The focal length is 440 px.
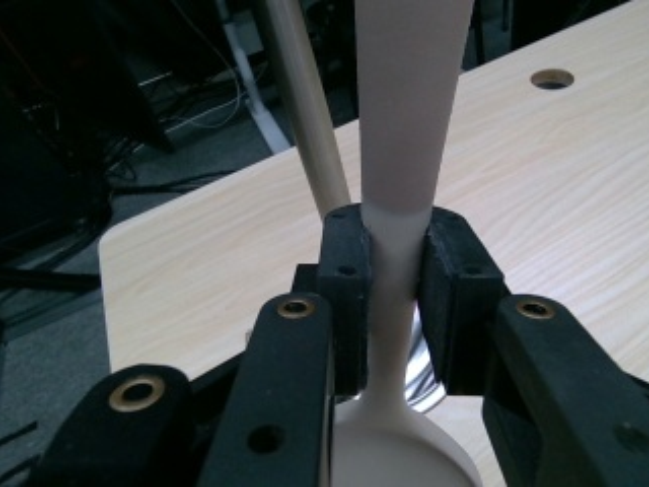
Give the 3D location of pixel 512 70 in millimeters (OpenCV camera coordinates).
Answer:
(235, -218, 531)

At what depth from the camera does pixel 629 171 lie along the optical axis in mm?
384

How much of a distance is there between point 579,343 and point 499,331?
0.043 ft

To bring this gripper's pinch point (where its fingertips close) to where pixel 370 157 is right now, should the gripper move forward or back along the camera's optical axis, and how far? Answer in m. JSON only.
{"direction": "back", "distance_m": 0.027}

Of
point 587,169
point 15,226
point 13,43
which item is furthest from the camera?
point 13,43

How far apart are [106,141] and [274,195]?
150.3cm

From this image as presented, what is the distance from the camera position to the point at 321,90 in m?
0.189

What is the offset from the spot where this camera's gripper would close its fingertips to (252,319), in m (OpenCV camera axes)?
(-0.079, 0.061, 0.263)

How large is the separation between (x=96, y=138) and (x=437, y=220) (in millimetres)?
1837

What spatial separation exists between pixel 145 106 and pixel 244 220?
1114mm

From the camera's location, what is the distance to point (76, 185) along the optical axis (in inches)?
53.35

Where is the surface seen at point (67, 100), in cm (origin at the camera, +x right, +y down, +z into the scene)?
(-88.0, -49.4, 159.3)

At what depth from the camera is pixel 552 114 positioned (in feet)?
1.505

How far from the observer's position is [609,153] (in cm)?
40.4

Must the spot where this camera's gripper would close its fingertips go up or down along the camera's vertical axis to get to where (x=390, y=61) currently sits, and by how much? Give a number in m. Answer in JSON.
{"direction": "up", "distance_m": 0.030}

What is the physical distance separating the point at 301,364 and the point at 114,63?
149.6cm

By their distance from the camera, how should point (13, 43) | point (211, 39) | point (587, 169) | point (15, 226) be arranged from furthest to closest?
1. point (211, 39)
2. point (13, 43)
3. point (15, 226)
4. point (587, 169)

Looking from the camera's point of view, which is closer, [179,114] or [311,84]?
[311,84]

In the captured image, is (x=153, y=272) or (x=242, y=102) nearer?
(x=153, y=272)

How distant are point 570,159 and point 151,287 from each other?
1.374 feet

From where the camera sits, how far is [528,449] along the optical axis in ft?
0.223

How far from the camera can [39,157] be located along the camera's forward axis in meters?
1.265

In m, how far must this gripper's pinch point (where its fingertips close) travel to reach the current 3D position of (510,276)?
0.266

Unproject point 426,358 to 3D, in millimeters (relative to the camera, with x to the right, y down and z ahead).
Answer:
(74, 83, 312)

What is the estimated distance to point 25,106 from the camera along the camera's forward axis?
146.3 cm

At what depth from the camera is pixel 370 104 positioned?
0.246ft

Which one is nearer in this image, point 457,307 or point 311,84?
point 457,307
